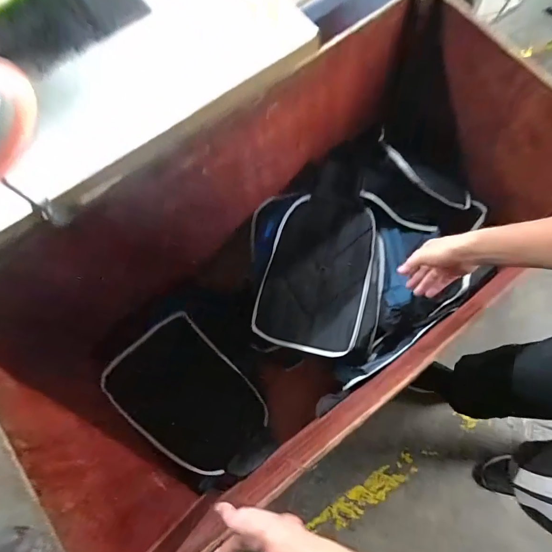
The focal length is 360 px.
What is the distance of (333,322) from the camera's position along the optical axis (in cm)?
96.4

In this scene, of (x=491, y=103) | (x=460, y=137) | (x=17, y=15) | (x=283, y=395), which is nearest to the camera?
(x=491, y=103)

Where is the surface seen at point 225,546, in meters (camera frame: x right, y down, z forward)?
(-0.074, 0.409, 0.534)

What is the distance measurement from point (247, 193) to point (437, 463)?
1.044 metres

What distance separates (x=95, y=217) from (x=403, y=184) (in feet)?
2.641

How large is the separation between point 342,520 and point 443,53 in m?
1.329

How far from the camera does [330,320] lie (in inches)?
38.19

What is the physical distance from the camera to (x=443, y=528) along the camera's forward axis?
1096 millimetres

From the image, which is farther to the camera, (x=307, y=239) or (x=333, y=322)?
(x=307, y=239)

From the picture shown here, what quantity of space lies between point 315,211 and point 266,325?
14.10 inches

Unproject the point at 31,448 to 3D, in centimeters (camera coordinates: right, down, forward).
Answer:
(-42.0, 30.2, 65.9)

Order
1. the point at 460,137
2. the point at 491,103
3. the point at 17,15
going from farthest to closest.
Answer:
the point at 17,15, the point at 460,137, the point at 491,103

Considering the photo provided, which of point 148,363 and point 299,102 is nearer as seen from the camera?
point 299,102

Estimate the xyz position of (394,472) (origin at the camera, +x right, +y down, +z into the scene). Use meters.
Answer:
(0.383, 0.632, 1.093)

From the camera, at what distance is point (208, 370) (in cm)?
107.0

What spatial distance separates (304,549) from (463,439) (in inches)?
37.11

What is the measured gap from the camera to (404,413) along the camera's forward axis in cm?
116.1

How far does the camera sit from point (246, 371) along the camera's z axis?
1101mm

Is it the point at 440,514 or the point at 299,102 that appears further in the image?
the point at 440,514

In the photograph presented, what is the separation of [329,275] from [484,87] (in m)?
0.601

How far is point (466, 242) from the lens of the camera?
546 mm

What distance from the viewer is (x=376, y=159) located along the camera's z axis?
0.977 metres

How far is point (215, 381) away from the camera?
1.067 meters
